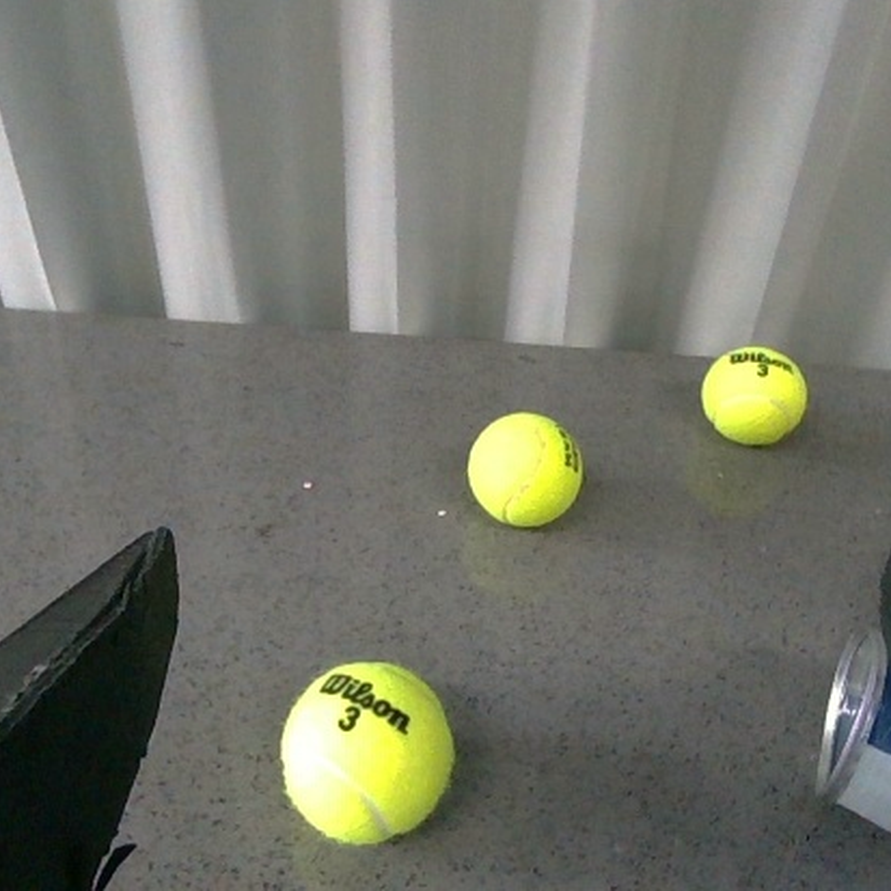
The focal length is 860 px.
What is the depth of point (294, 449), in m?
0.579
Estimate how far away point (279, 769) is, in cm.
37.5
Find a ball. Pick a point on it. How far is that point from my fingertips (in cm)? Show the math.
Where the fingertips would meet: pixel (519, 567), depth: about 10.2 cm
Ball: pixel (365, 738), depth: about 32.4 cm
Ahead = object depth - fingertip depth = 32.4 - 10.2 = 22.2 cm
Right of the fingertips: about -3.8 cm
Down from the fingertips: about 11.2 cm
Distance = sqrt(ahead^2 + right^2 + down^2) = sqrt(22.2^2 + (-3.8)^2 + 11.2^2) = 25.2 cm
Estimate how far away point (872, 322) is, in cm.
71.5
